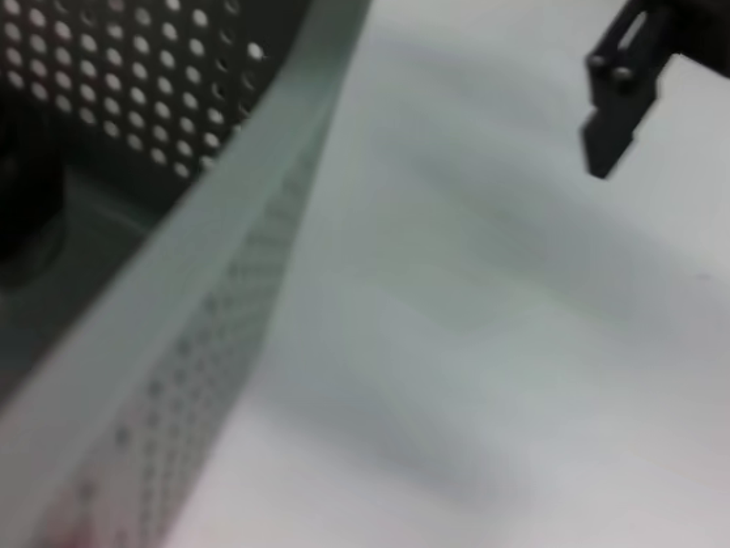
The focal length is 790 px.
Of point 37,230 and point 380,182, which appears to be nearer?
point 37,230

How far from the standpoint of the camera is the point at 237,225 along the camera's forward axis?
0.374 feet

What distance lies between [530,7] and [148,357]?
462 millimetres

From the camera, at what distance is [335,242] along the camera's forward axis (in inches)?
13.07

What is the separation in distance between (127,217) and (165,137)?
4.2 cm

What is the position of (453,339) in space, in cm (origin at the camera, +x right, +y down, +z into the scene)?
(3.5, 2.6, 31.4)

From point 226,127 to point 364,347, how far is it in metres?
0.096

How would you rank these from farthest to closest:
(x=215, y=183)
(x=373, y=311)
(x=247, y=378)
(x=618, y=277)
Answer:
1. (x=618, y=277)
2. (x=373, y=311)
3. (x=247, y=378)
4. (x=215, y=183)

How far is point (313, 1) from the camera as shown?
0.137 metres

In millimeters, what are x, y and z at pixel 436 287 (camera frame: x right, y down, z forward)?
(30, 5, 330)

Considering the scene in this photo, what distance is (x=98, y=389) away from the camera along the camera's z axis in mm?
92

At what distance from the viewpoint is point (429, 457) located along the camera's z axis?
0.277 m

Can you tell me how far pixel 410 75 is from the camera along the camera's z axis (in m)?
0.424

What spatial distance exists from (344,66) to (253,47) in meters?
0.110

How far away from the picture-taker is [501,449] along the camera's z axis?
0.940 ft

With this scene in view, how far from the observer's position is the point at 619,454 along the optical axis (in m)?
0.298

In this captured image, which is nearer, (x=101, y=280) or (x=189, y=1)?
(x=189, y=1)
